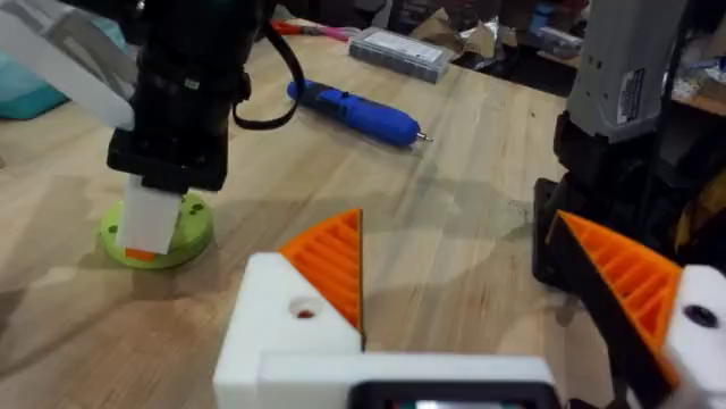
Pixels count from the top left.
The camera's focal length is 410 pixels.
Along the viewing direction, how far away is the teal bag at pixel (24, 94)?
46.3 cm.
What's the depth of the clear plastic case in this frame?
Roughly 79.1 cm from the viewpoint.
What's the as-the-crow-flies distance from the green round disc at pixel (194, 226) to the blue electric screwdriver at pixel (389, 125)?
roughly 29.4 cm
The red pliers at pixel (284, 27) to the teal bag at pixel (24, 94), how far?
About 51.4 cm, straight-line.
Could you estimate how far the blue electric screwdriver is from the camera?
It's roughly 55.2 cm from the lens.
